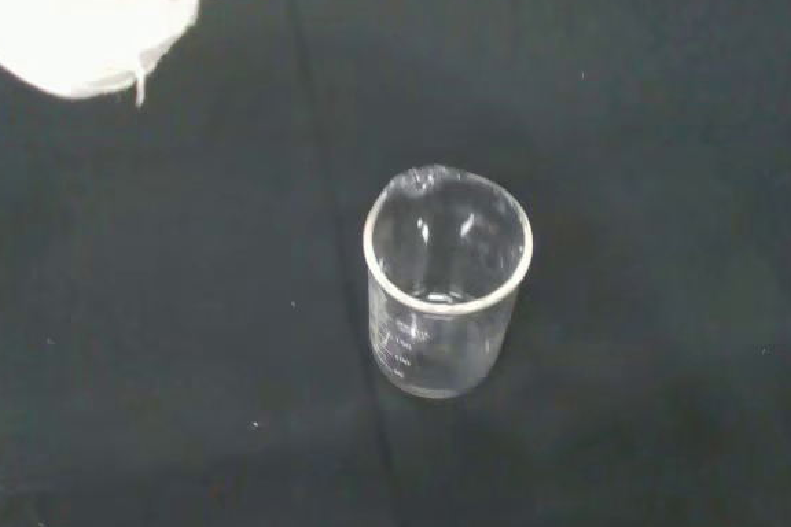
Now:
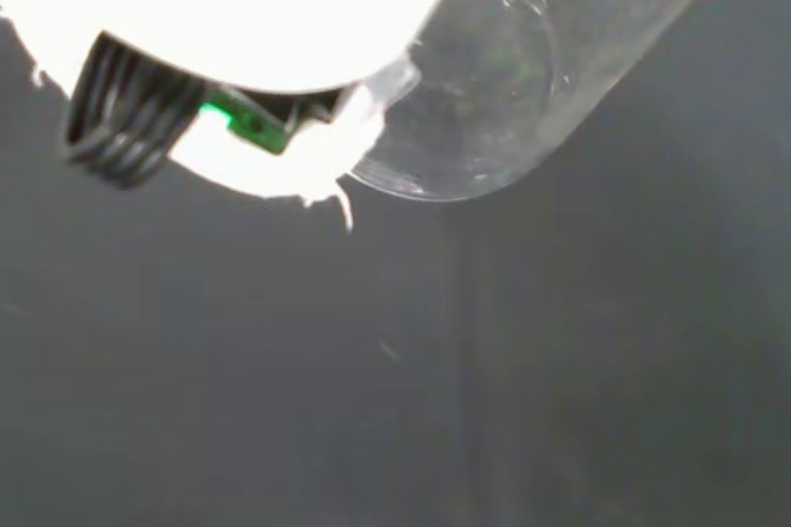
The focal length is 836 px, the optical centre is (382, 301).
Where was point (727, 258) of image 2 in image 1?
[539, 166]
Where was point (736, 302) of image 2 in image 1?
[550, 195]
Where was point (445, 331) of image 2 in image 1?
[327, 278]
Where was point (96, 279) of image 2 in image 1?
[93, 312]
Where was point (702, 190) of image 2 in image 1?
[512, 124]
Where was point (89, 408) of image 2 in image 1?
[104, 387]
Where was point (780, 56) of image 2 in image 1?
[568, 2]
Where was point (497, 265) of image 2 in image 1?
[359, 225]
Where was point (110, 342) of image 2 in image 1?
[108, 346]
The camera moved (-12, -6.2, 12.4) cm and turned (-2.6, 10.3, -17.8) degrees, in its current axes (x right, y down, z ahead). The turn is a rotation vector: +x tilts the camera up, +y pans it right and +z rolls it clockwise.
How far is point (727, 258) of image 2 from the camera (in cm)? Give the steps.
Match in image 1: (539, 166)
Lens distortion: small
With the camera's turn undone = (539, 166) rotated by (2.6, -10.3, 17.8) degrees = (429, 162)
Parallax in x = 429 - 727 = -298 px
Pixels from centre = 429 - 382 = 47 px
Depth = (focal length × move right - pixels from centre × move ahead) / parallax = (836 × (-12) - 47 × 12.4) / (-298) = (-10032 - 582.8) / (-298) = -10614.8 / (-298) = 35.6 cm
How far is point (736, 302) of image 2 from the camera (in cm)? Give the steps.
Match in image 1: (550, 195)
Lens distortion: small
With the camera's turn undone = (550, 195) rotated by (2.6, -10.3, 17.8) degrees = (430, 192)
Parallax in x = 430 - 736 = -306 px
Pixels from centre = 430 - 382 = 48 px
Depth = (focal length × move right - pixels from centre × move ahead) / parallax = (836 × (-12) - 48 × 12.4) / (-306) = (-10032 - 595.2) / (-306) = -10627.2 / (-306) = 34.7 cm
